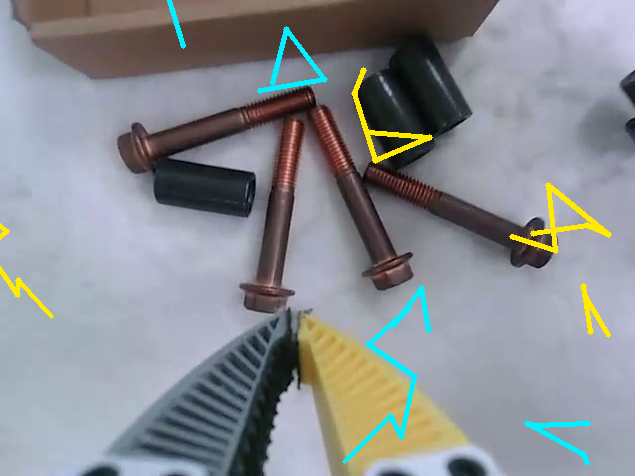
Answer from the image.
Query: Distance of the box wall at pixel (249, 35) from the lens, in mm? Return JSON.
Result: {"answer_mm": 158}
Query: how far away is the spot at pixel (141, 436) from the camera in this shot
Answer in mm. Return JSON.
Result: {"answer_mm": 82}
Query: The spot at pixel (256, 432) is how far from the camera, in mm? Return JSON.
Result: {"answer_mm": 89}
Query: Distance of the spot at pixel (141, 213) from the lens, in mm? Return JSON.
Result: {"answer_mm": 180}
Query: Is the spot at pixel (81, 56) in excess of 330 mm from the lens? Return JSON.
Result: {"answer": false}
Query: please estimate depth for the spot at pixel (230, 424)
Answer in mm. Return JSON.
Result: {"answer_mm": 86}
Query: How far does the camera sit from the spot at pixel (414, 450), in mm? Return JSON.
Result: {"answer_mm": 82}
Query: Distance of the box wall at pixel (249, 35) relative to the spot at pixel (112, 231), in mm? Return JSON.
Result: {"answer_mm": 93}
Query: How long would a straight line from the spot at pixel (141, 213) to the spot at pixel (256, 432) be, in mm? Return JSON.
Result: {"answer_mm": 119}
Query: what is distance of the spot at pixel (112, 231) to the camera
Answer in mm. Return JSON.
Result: {"answer_mm": 180}
